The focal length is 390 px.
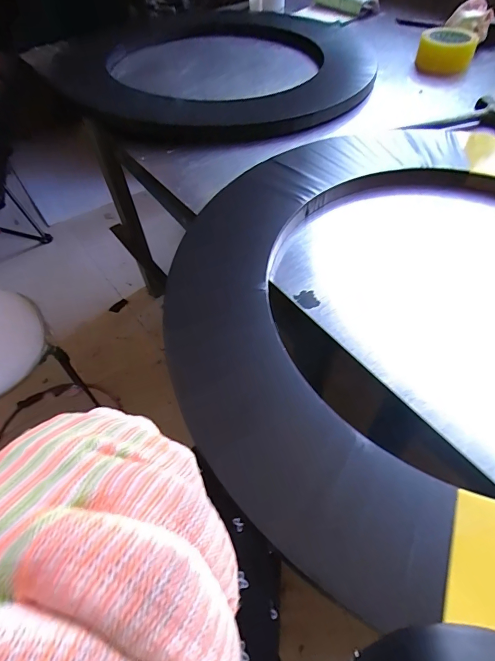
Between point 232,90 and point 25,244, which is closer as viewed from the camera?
point 232,90

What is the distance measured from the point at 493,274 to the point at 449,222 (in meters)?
0.09

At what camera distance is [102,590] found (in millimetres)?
72

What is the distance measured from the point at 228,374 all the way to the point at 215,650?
24.7 cm

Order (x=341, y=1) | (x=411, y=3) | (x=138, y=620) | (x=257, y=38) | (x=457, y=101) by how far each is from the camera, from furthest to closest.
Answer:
(x=411, y=3)
(x=341, y=1)
(x=257, y=38)
(x=457, y=101)
(x=138, y=620)

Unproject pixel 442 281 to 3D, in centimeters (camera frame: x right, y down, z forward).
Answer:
(26.5, -6.6, 52.9)

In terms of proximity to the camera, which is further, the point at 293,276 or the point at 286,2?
the point at 286,2

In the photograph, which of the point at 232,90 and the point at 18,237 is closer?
the point at 232,90

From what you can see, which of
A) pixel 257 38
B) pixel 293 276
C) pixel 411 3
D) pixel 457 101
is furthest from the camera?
pixel 411 3

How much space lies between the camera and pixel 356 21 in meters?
0.92

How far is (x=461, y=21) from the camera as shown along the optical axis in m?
0.76

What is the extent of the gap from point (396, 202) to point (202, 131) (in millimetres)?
272

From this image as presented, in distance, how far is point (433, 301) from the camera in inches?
21.24

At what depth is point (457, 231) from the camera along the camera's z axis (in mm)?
507

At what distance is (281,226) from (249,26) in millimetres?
660

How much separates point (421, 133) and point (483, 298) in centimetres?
24.7

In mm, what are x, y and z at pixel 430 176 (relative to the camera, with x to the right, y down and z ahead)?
(231, -194, 493)

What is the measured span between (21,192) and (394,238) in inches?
55.99

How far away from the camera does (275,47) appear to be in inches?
31.29

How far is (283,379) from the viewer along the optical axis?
31.0 cm

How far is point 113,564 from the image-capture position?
2.92 inches

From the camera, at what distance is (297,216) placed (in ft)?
1.46

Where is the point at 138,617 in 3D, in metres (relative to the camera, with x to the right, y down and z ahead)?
(-0.020, 0.052, 0.070)
